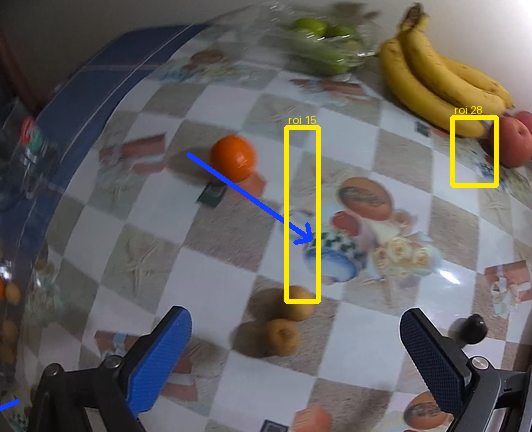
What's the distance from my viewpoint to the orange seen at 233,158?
About 19.2cm
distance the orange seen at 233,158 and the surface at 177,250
About 8.6cm
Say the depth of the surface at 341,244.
About 19.4cm
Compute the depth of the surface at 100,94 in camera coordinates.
About 29.8cm
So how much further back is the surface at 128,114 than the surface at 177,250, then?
About 6.4cm
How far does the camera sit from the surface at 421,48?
About 20.5cm
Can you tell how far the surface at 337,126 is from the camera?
About 24.0cm
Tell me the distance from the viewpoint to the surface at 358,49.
About 23.0cm
